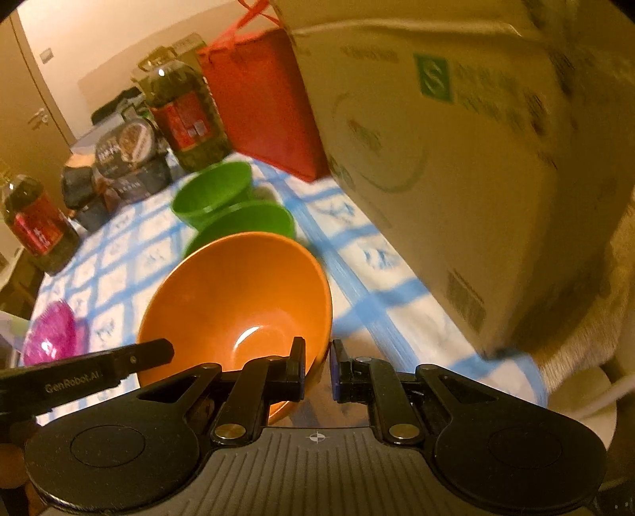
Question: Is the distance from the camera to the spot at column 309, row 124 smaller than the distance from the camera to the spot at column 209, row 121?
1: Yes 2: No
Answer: 1

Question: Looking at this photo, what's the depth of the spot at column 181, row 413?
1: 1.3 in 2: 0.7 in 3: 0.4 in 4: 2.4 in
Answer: 4

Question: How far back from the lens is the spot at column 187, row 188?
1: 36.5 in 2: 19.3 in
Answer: 2

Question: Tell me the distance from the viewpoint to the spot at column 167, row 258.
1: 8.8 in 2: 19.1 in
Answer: 2

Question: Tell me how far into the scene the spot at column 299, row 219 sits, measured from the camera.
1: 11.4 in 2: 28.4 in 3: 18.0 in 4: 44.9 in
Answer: 3

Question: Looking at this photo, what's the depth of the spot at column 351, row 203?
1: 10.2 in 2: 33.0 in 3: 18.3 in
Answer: 3

